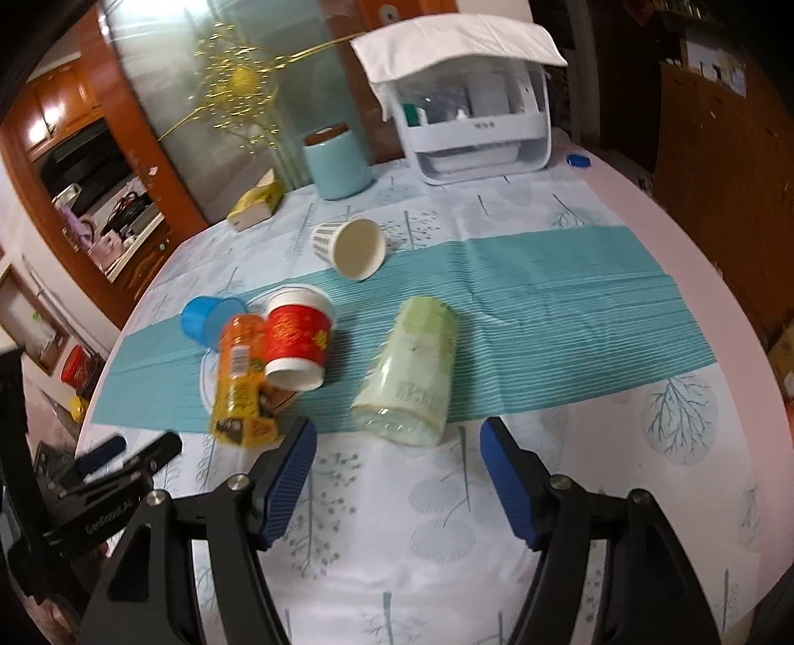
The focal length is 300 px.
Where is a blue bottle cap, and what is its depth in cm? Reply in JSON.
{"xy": [578, 160], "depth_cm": 42.5}
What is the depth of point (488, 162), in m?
0.44
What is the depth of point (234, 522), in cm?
6.0
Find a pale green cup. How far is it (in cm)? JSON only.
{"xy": [412, 375], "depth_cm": 19.1}
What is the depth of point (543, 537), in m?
0.06
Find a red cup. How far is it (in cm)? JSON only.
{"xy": [298, 343], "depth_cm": 25.1}
